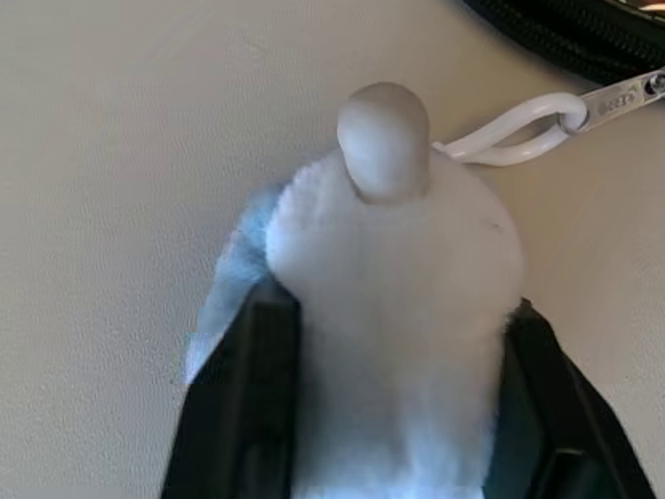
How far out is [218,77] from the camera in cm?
17.5

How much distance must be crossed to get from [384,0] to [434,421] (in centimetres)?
12.0

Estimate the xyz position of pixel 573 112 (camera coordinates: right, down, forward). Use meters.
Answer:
(0.061, -0.035, 0.160)

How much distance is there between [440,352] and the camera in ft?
0.343

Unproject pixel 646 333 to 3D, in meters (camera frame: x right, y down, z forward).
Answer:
(0.081, 0.022, 0.162)

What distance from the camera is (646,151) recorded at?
0.169m

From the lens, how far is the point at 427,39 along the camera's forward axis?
17.2 cm

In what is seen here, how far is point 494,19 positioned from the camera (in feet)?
0.561

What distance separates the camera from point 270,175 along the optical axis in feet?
0.555

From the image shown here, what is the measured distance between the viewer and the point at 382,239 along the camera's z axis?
107 mm

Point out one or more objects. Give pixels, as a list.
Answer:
- zip slider [638, 96]

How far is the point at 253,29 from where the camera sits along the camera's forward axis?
0.177 meters
